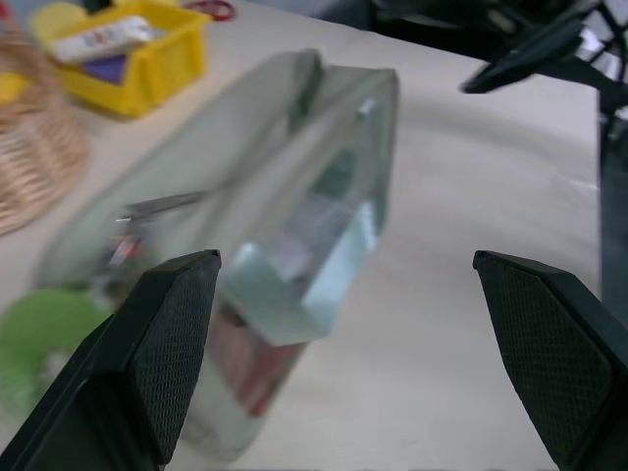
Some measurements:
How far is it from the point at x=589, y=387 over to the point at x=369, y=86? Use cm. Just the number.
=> 21.1
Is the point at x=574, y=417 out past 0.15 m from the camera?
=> No.
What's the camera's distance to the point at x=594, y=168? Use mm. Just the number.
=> 442
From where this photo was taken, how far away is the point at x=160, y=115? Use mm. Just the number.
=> 463
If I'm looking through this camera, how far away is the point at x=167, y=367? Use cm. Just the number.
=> 6.8
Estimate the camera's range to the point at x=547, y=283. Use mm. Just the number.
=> 74
